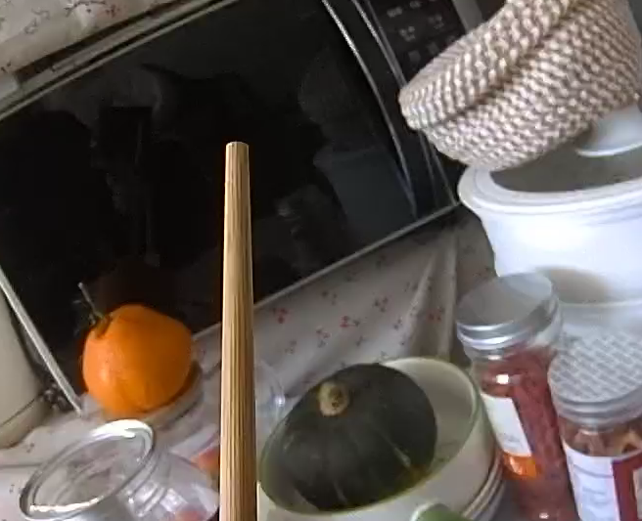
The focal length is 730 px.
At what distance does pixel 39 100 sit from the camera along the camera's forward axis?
21.31 inches

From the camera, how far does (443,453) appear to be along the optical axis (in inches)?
16.92

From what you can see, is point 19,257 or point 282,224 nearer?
point 19,257

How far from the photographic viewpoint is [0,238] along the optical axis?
21.85 inches

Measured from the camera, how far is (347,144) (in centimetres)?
62.3

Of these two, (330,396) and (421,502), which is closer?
(421,502)

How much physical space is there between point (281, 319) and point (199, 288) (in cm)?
9.1

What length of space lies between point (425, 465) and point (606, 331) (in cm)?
13.4

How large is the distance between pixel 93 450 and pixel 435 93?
0.30 m

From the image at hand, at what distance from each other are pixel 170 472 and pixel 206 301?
262mm

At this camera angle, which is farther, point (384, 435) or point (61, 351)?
point (61, 351)

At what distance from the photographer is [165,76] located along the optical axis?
22.30 inches

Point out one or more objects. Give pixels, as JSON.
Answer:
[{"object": "long bamboo chopstick", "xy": [236, 325]}]

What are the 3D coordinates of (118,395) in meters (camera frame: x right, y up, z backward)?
(-0.137, -0.090, -0.477)

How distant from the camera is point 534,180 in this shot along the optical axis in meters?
0.45

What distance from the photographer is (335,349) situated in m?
0.69

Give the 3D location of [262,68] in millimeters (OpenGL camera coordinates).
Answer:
(-45, 158, -587)

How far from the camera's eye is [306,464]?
429mm
